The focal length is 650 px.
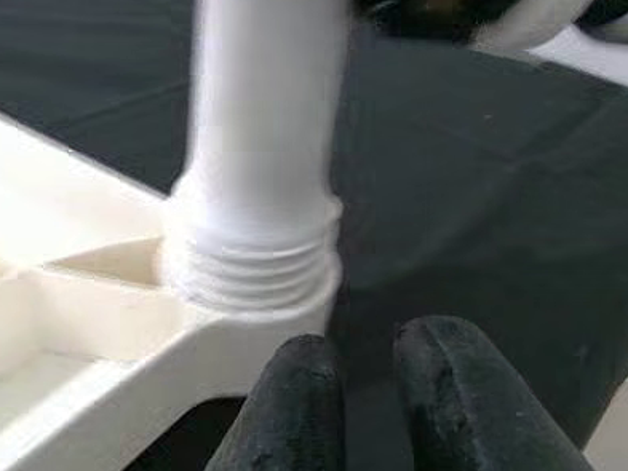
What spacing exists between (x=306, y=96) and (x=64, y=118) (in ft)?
0.845

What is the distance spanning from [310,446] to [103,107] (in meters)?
0.376

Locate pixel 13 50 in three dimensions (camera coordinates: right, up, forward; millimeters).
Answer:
(-209, 129, 466)

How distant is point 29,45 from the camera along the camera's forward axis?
1.559 ft

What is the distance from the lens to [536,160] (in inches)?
16.97

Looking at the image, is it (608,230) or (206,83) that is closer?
(206,83)

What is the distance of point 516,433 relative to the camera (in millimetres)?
66

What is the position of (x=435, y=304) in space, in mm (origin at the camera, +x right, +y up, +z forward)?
(55, -31, 290)

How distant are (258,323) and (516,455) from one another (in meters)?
0.148

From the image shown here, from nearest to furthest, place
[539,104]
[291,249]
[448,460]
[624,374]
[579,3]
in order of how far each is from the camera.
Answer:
[448,460]
[579,3]
[291,249]
[624,374]
[539,104]

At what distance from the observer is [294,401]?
0.075 metres

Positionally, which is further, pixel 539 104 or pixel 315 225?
pixel 539 104

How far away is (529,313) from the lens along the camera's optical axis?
0.974ft

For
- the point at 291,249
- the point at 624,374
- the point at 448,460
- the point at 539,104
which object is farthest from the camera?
the point at 539,104

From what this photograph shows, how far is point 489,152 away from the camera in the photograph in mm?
429

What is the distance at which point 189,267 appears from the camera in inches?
8.15

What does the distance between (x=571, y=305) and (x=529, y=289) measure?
2.1 cm

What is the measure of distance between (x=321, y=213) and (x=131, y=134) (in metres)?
0.212

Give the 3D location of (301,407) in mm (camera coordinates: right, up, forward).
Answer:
(-1, -20, 75)

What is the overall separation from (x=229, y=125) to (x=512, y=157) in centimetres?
29.0

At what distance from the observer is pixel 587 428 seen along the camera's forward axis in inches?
10.11

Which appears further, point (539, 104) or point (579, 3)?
point (539, 104)

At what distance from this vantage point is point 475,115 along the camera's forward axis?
475mm
